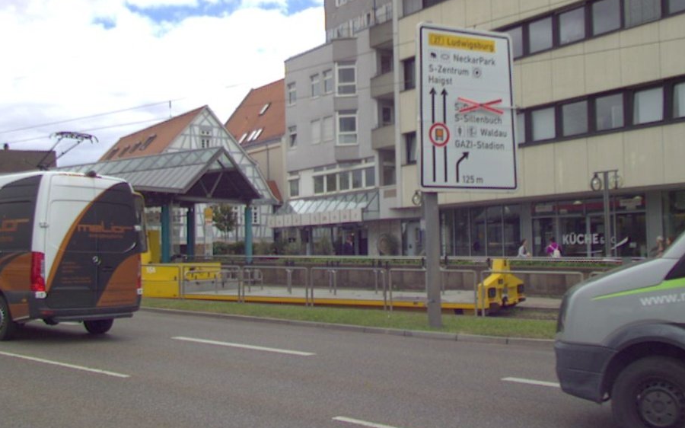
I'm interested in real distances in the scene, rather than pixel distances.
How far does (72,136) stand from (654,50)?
21.1 meters

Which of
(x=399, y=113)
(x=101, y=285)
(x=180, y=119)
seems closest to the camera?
(x=101, y=285)

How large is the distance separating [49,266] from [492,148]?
805 centimetres

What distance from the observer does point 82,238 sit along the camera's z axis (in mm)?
10608

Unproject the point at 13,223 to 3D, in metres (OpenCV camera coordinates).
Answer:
(-5.08, 0.14, 11.55)

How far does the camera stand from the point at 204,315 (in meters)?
17.0

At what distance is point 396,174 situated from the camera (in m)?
40.2

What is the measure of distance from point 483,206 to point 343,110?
1182 centimetres

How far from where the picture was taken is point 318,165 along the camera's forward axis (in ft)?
158

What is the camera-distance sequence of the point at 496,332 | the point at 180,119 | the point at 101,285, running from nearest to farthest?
the point at 101,285
the point at 496,332
the point at 180,119

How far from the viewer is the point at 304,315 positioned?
627 inches

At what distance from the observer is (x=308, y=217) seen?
46713 mm

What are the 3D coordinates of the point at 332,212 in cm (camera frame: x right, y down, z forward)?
(-67, -9, 4697)

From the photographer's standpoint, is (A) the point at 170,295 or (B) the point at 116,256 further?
(A) the point at 170,295

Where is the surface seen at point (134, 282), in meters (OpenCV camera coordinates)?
(-3.07, 0.97, 11.09)

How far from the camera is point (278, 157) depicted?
62303 mm

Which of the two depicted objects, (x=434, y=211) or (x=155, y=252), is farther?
(x=434, y=211)

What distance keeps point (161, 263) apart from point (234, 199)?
21047 mm

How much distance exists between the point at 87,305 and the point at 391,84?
1298 inches

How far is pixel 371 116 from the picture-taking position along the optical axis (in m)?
43.9

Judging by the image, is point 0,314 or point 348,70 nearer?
point 0,314

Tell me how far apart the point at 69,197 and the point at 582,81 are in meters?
25.1

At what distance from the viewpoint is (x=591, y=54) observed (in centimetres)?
3076
